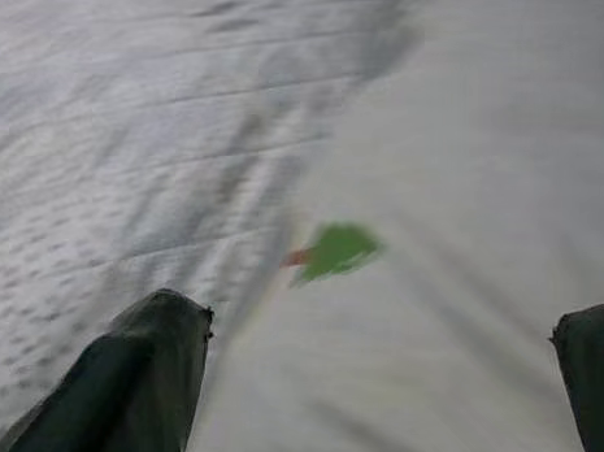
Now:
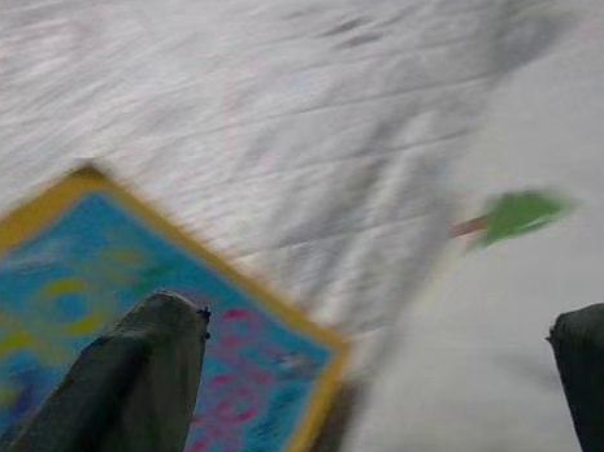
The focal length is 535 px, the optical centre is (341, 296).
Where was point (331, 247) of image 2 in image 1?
[190, 255]
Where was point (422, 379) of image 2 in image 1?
[242, 420]
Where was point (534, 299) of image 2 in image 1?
[345, 343]
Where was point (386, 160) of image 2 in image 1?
[253, 160]
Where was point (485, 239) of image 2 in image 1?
[307, 274]
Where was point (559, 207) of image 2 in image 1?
[372, 247]
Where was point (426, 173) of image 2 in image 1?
[294, 175]
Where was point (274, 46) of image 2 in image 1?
[143, 24]
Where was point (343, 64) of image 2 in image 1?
[217, 50]
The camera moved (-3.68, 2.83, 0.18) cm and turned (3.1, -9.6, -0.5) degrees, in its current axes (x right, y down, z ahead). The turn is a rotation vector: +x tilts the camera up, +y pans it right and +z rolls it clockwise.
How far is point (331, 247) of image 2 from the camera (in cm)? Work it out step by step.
In image 1: (190, 255)
Lens distortion: small
Corrected for the turn = (190, 255) rotated by (-3.1, 9.6, 0.5) degrees = (284, 284)
Disparity in x = 284 - 331 = -47 px
Pixels from centre = 284 - 341 = -57 px
Depth = (focal length * move right - pixels from centre * move ahead) / disparity = (535 * (-3.68) - (-57) * 0.18) / (-47) = (-1968.8 - (-10.26)) / (-47) = -1958.54 / (-47) = 41.7 cm
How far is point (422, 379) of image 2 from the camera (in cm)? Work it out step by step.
In image 1: (242, 420)
Lens distortion: small
Corrected for the turn = (242, 420) rotated by (-3.1, 9.6, 0.5) degrees = (331, 448)
Disparity in x = 331 - 422 = -91 px
Pixels from centre = 331 - 341 = -10 px
Depth = (focal length * move right - pixels from centre * move ahead) / disparity = (535 * (-3.68) - (-10) * 0.18) / (-91) = (-1968.8 - (-1.8)) / (-91) = -1967 / (-91) = 21.6 cm
